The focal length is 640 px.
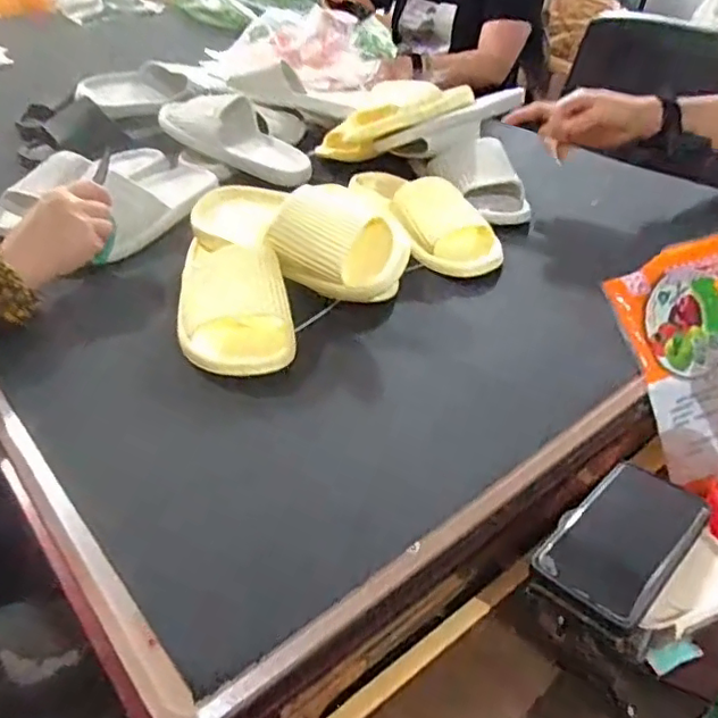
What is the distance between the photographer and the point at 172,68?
42.70 inches

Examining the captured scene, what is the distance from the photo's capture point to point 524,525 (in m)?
0.545

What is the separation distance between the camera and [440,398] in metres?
0.592

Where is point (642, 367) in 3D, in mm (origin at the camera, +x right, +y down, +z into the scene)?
(263, 8, 605)

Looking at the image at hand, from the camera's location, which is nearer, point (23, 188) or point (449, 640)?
point (449, 640)

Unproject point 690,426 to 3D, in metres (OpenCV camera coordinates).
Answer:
(0.316, 0.064, 0.625)

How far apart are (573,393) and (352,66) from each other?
88.8cm

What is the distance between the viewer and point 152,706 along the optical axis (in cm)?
37.0

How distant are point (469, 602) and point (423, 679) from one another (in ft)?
0.243

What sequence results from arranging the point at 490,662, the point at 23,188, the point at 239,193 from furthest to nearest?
the point at 23,188 > the point at 239,193 > the point at 490,662

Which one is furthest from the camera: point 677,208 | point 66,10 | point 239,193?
point 66,10

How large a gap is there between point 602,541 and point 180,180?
2.248ft

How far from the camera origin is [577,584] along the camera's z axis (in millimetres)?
456

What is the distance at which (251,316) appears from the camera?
611 millimetres

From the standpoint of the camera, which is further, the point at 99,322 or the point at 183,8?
the point at 183,8

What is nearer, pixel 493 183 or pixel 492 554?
pixel 492 554

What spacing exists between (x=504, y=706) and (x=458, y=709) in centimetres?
3.3

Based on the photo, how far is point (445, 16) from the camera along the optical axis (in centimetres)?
143.1

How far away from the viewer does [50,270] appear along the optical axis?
2.094 feet

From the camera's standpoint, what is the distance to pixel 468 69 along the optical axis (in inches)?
51.88

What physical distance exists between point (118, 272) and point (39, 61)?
3.609 ft

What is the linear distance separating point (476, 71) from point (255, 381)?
1.008m

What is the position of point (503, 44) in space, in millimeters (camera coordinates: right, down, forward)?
(310, -674, 1367)
